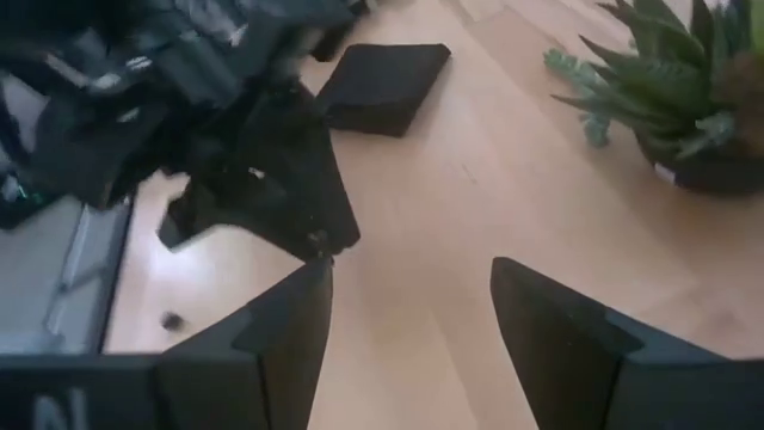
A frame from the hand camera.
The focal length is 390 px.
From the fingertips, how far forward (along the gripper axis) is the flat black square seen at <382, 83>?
293 mm
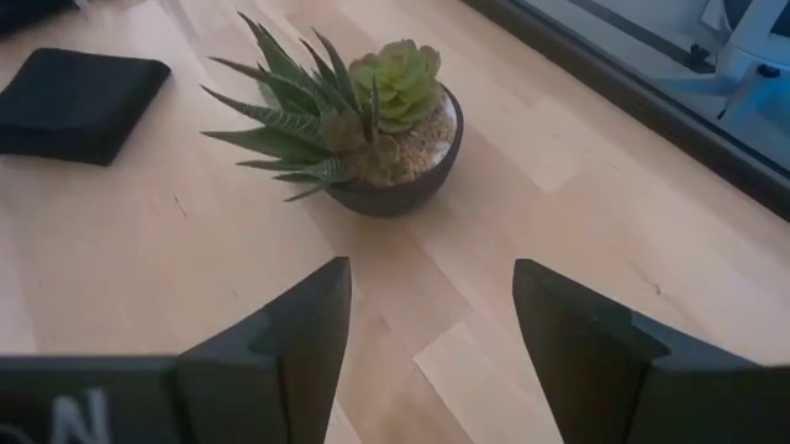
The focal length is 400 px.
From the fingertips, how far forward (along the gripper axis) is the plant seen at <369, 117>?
107 mm
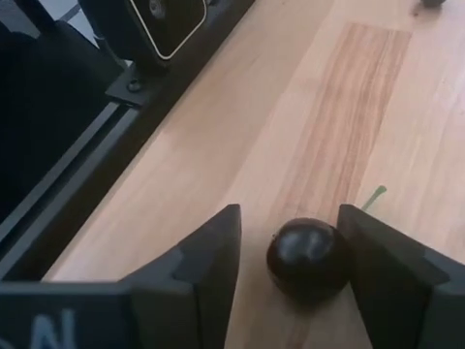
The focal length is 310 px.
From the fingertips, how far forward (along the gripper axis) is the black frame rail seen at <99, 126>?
32 mm
